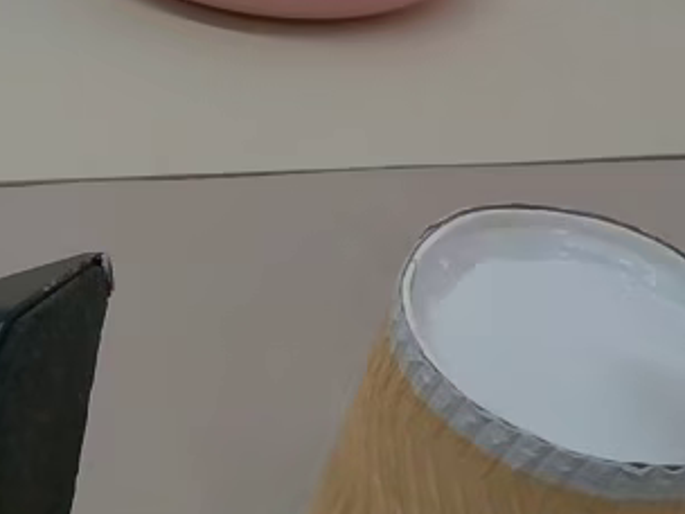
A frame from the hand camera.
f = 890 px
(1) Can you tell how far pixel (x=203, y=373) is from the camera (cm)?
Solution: About 20.3 centimeters from the camera.
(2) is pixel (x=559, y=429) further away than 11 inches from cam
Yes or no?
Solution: no
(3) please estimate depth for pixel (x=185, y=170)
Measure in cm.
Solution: Approximately 27.0 centimeters.
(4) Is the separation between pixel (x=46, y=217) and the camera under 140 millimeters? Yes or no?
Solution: no
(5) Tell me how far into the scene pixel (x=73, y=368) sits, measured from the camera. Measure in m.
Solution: 0.089 meters.
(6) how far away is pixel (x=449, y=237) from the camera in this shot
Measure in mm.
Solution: That's 138 millimeters.
